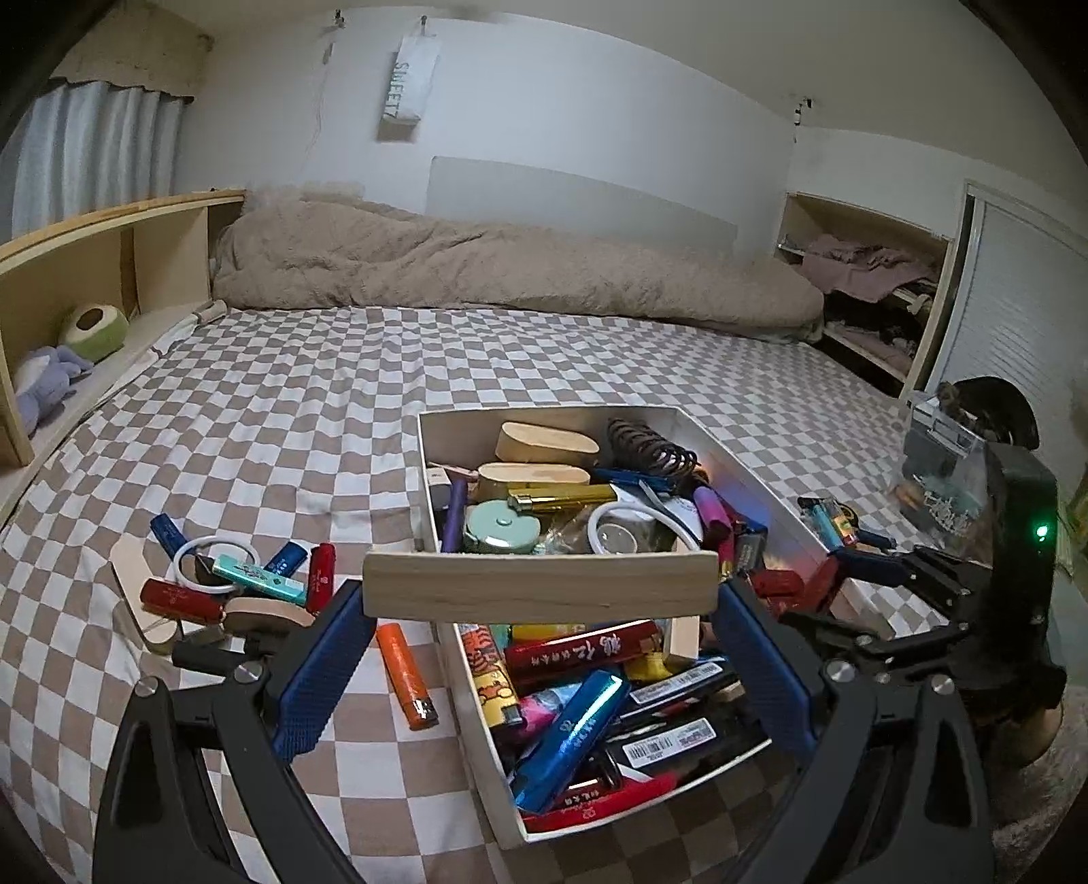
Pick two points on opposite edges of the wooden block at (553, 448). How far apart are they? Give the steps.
True size ≈ 8.6 cm
Opposite edges: (499, 439), (596, 455)
Size in the image = √((596 - 499)² + (455 - 439)²) = 98 px
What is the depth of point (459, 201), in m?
1.08
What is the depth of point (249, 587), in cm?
25.4
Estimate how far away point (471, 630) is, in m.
0.20
